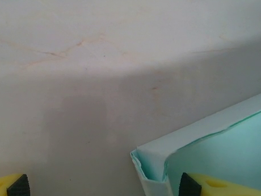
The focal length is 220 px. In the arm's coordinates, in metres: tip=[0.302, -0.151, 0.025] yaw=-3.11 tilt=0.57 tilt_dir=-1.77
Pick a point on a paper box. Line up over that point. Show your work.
Paper box: pixel (237, 147)
Spot straight below the gripper: (101, 179)
Gap right in the picture ≈ 0.065 m
Gap up in the picture ≈ 0.013 m
Picture right, in the arm's axes = (cos(yaw), sin(yaw)) = (cos(-3.11), sin(-3.11)) = (-1.000, -0.032)
Picture up, in the arm's axes = (-sin(yaw), cos(yaw)) = (0.032, -1.000)
Move = gap right × picture right + gap up × picture up = 0.065 × (-1.000, -0.032) + 0.013 × (0.032, -1.000) = (-0.065, -0.015) m
Goal = tip + move = (0.302, -0.151) + (-0.065, -0.015) = (0.237, -0.166) m
Length of the move = √((-0.065)² + (-0.015)²) = 0.067 m
Lined up already (within 0.02 m)? 0.067 ≥ 0.02, so no
